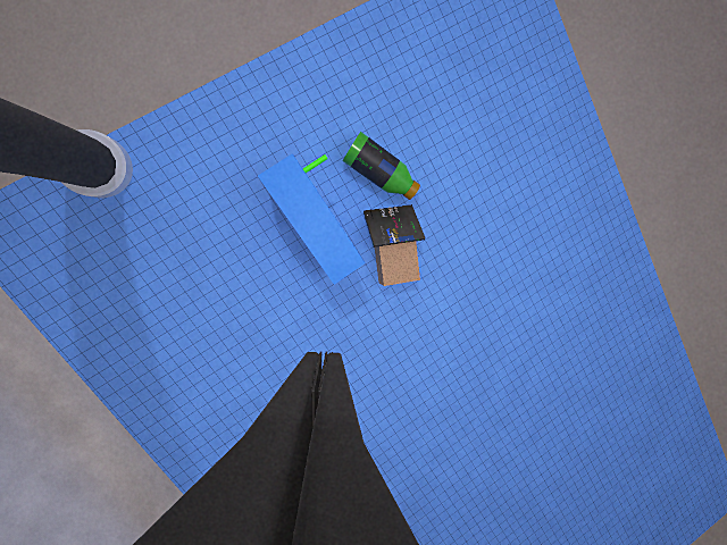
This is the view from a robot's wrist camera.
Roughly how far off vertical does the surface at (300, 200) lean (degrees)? roughly 90°
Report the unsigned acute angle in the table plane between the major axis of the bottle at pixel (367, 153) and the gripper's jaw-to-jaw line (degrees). roughly 31°
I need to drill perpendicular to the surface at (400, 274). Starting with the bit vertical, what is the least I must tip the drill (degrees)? roughly 0°
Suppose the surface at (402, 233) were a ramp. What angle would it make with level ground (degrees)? roughly 37°
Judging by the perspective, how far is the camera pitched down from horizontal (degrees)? roughly 77°
